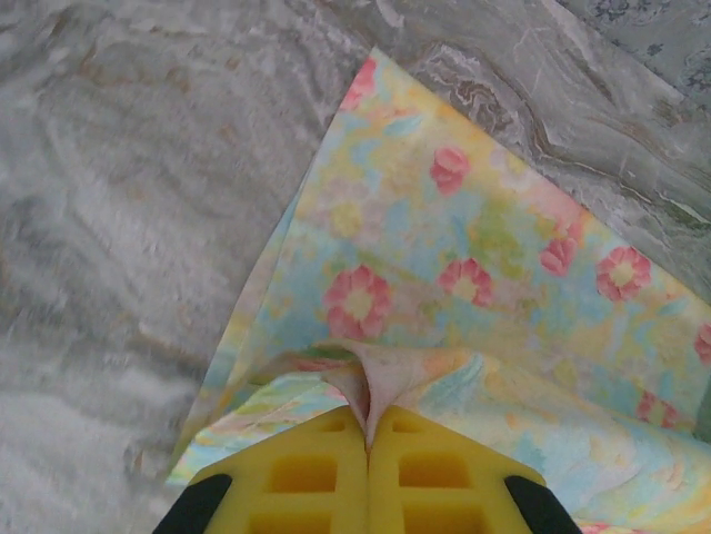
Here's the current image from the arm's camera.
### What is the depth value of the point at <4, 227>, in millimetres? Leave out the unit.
220

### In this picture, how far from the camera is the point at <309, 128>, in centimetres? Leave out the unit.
28.1

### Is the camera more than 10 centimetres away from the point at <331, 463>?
no

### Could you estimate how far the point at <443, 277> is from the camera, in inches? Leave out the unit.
11.9

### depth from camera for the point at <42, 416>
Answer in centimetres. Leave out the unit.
21.7

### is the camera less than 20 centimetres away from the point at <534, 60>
no

